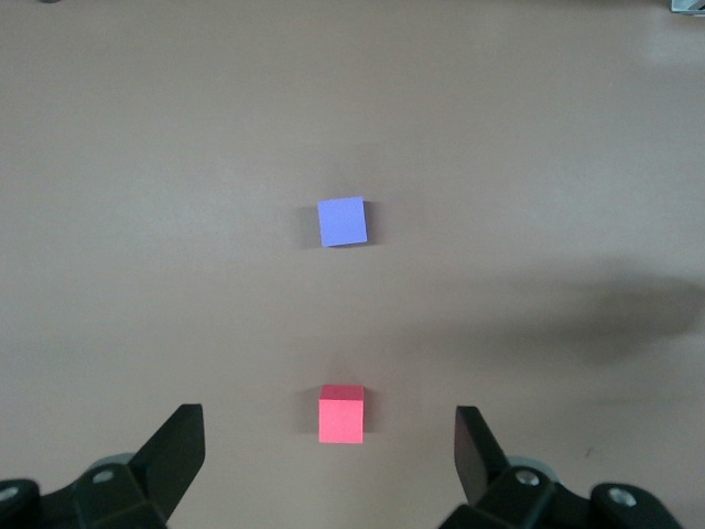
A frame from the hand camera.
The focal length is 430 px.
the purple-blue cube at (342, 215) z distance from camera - 57 cm.
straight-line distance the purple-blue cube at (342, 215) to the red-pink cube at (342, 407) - 26 cm.
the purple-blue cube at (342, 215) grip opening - 6 cm.
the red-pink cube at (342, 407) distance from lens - 58 cm.
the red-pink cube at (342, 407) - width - 6 cm.
